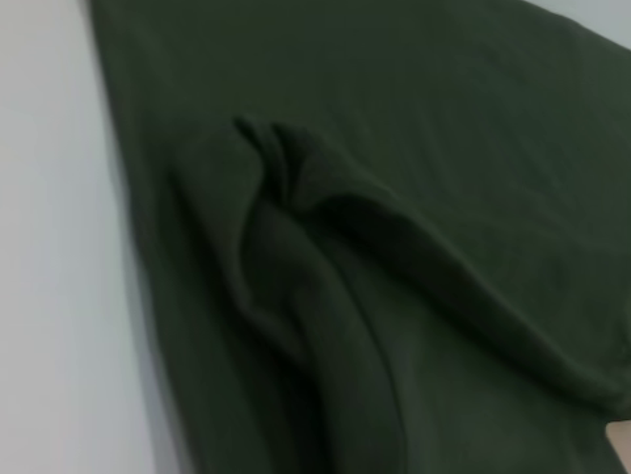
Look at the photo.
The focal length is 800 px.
**Question:** What's nearer the camera in this picture, the spot at (556, 344) or the spot at (167, 120)? Answer in JSON.
**Answer:** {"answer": "spot at (167, 120)"}

**Question:** What's nearer the camera in this picture, the shirt at (408, 130) or the spot at (409, 296)? Answer in JSON.
**Answer:** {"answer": "spot at (409, 296)"}

**Question:** What's nearer the camera in this picture, the spot at (224, 180) or the spot at (16, 234)? Answer in JSON.
**Answer:** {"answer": "spot at (16, 234)"}

**Question:** If I'm looking through this camera, how far away is the spot at (479, 196) in cm? Answer in JSON.
**Answer:** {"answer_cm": 36.7}

